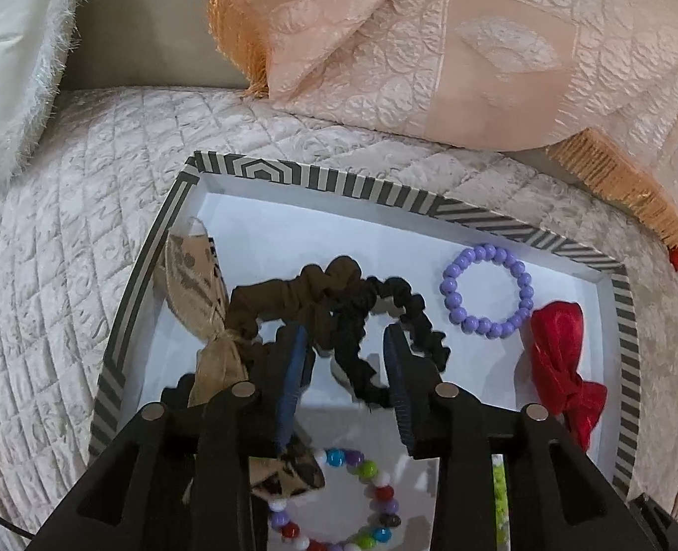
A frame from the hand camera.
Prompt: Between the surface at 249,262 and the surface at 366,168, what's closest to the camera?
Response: surface at 249,262

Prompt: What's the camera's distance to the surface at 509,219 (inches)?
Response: 6.4

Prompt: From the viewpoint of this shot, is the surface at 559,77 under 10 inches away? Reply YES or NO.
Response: YES

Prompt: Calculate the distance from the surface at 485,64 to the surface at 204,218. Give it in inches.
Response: 8.7

